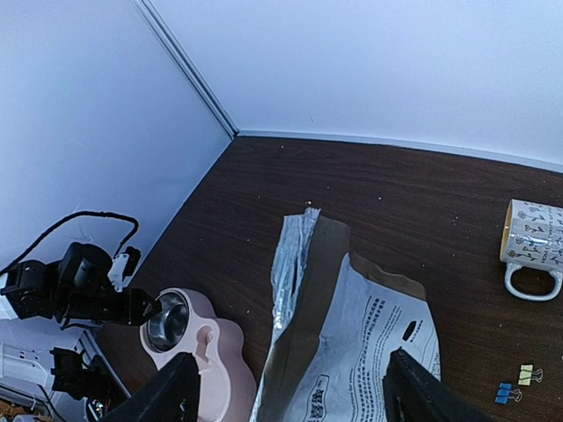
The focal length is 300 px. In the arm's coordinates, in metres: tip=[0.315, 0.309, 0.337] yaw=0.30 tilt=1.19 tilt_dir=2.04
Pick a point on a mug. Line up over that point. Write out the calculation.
Mug: at (532, 233)
Going straight down, the gripper lands at: (356, 395)
Offset right in the picture ≈ 0.227 m
Offset up in the picture ≈ 0.143 m
Picture right, in the arm's axes = (cos(yaw), sin(yaw)) = (cos(0.30), sin(0.30)) = (0.955, 0.296)
Picture up, in the arm's axes = (-sin(yaw), cos(yaw)) = (-0.296, 0.955)
Move = offset right × picture right + offset up × picture up = 0.227 × (0.955, 0.296) + 0.143 × (-0.296, 0.955) = (0.174, 0.204) m
Target = tip + move = (0.315, 0.309) + (0.174, 0.204) = (0.489, 0.513) m
Distance to move = √(0.174² + 0.204²) = 0.268 m
Lined up to begin with (within 0.02 m)? 0.268 ≥ 0.02, so no
